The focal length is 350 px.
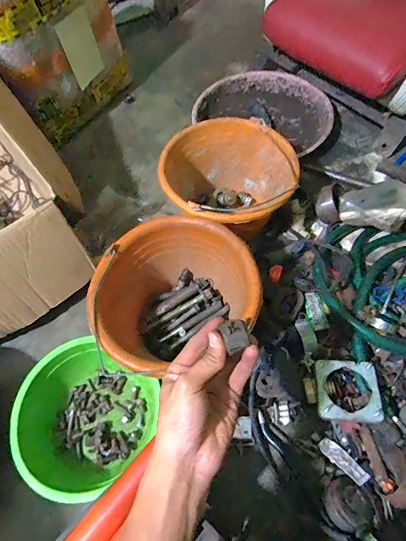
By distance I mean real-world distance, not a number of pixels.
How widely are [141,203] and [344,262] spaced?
1.476 feet

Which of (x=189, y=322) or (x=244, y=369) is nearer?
(x=244, y=369)

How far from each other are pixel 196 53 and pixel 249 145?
64.9 cm

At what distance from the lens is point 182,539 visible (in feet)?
0.874

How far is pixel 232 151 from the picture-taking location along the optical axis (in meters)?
0.722

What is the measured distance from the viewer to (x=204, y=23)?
1.160 meters

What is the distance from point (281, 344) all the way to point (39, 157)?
52.2 cm

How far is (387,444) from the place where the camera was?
48.2cm

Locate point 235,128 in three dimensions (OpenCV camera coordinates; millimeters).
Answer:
(64, -280, 685)

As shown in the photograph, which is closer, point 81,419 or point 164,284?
point 81,419

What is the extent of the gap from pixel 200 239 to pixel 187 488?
1.278ft

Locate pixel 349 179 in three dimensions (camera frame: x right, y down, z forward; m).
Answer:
(0.329, -0.205, 0.779)

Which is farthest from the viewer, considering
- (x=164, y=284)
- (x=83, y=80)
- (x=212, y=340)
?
(x=83, y=80)

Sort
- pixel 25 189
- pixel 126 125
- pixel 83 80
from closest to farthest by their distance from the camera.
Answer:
1. pixel 25 189
2. pixel 83 80
3. pixel 126 125

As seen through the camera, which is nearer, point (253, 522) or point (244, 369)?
point (244, 369)

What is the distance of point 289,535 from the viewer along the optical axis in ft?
1.584

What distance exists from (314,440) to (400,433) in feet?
0.395

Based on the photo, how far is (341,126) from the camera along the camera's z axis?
89.2cm

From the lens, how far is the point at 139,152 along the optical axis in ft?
2.915

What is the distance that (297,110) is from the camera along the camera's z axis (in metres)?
0.966

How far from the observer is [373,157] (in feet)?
2.725

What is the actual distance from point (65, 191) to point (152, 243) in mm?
193

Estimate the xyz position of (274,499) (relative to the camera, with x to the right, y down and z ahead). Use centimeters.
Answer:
(10.5, 33.5, 50.9)
